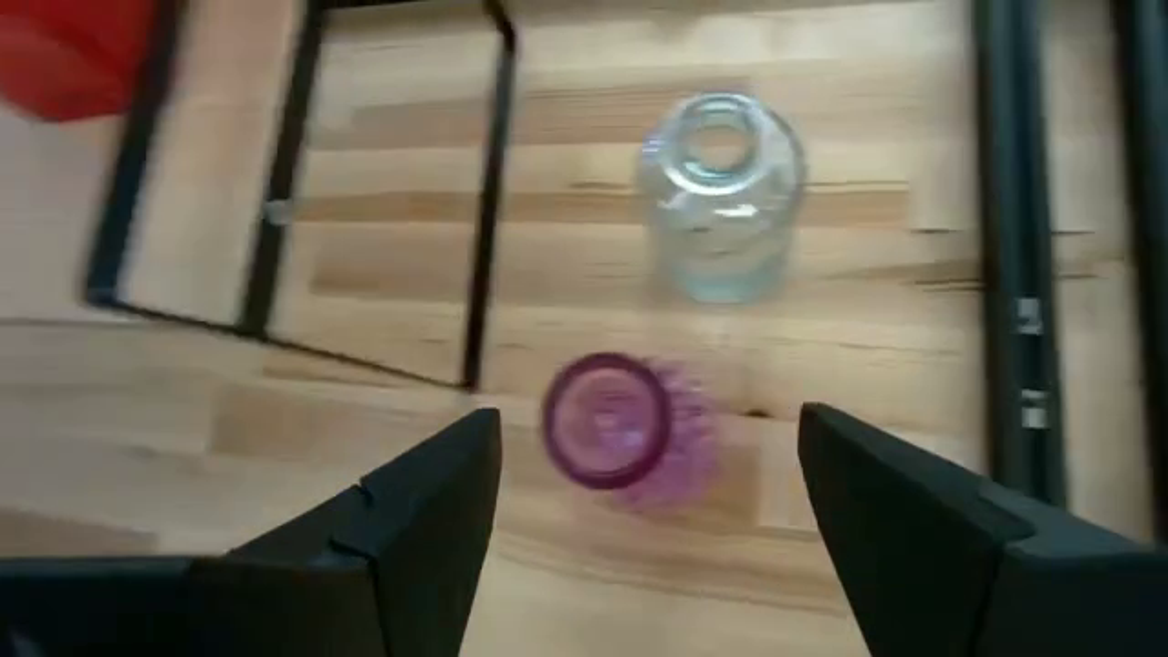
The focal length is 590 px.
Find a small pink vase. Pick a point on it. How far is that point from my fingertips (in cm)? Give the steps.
Where the fingertips would meet: at (653, 430), depth: about 10.9 cm
Small pink vase: at (621, 424), depth: about 16.6 cm
Ahead = object depth - fingertip depth = 16.6 - 10.9 = 5.7 cm
Right of the fingertips: about -0.3 cm
Down from the fingertips: about 0.8 cm
Straight-line distance = sqrt(ahead^2 + right^2 + down^2) = sqrt(5.7^2 + (-0.3)^2 + 0.8^2) = 5.8 cm
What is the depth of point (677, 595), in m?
0.253
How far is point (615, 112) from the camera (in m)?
0.309
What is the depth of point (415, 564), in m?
0.067
